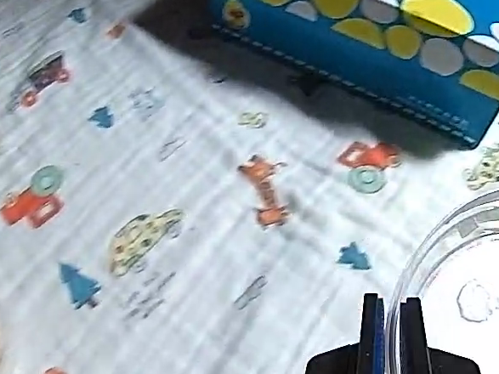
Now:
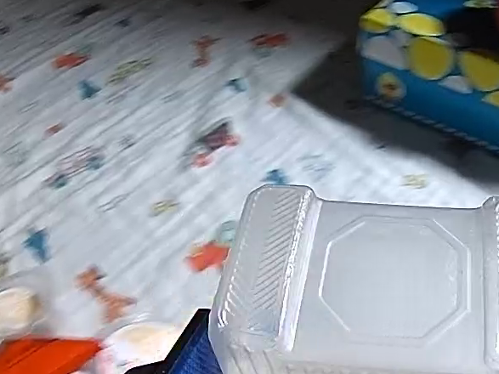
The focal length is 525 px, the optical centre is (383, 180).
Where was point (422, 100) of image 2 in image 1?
[267, 29]
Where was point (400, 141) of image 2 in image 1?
[243, 75]
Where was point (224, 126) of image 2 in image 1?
[57, 60]
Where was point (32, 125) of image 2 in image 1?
out of view
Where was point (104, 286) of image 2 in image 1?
out of view
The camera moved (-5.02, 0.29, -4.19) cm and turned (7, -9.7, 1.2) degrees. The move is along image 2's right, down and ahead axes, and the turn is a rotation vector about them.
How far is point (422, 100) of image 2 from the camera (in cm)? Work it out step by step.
In image 1: (267, 29)
Lens distortion: too large to triangulate
Depth ~ 40.6 cm
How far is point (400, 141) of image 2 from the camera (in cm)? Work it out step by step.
In image 1: (243, 75)
Lens distortion: too large to triangulate
Depth ~ 40.9 cm
